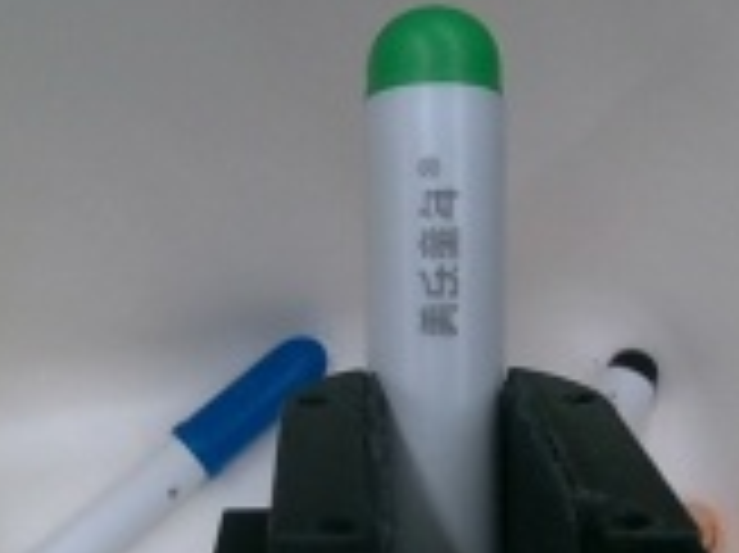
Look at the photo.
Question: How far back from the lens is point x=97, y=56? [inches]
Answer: I'd say 7.1 inches.

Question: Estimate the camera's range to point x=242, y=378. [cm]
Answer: Looks like 26.2 centimetres.

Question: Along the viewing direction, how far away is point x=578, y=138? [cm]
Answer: Estimated at 22.4 centimetres.

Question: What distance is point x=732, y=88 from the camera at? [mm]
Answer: Looks like 205 millimetres.

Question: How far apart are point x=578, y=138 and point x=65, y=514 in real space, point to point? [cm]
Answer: Around 16.1 centimetres, point to point.

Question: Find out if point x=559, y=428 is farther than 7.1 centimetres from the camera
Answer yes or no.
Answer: Yes.

